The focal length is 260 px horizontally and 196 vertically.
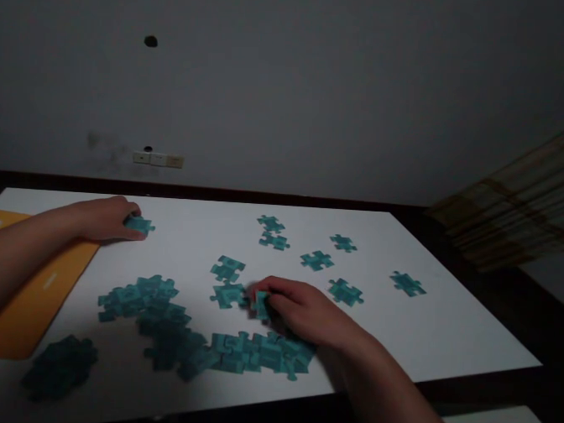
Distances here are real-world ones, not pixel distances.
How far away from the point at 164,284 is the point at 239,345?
150 millimetres

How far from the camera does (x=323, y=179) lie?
1880mm

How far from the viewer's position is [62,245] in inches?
10.64

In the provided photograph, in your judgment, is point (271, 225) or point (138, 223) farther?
point (271, 225)

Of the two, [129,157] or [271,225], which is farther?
[129,157]

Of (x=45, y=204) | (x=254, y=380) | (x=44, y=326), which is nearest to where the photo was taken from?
(x=44, y=326)

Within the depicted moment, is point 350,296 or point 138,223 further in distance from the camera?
point 350,296

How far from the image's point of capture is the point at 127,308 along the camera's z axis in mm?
298

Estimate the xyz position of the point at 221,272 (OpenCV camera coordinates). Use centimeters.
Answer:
(-9.8, 13.4, 41.2)

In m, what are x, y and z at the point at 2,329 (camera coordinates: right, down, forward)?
(-0.295, 0.167, 0.204)

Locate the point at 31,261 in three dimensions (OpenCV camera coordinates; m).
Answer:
(-0.275, 0.073, 0.226)

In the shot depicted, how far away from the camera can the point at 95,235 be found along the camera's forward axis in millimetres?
308

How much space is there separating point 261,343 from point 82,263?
0.954 ft

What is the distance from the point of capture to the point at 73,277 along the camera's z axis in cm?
29.1

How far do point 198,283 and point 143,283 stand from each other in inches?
3.30

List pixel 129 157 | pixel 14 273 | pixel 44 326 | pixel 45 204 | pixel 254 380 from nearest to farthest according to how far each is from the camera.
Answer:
pixel 14 273 < pixel 44 326 < pixel 254 380 < pixel 45 204 < pixel 129 157

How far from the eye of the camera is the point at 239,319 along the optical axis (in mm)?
357

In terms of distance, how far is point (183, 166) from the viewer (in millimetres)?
1334

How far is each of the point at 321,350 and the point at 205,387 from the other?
16.6 cm

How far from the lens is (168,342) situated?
0.947ft

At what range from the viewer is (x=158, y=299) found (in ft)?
1.064

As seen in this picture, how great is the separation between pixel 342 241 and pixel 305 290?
0.280m

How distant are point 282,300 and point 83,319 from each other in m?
0.255
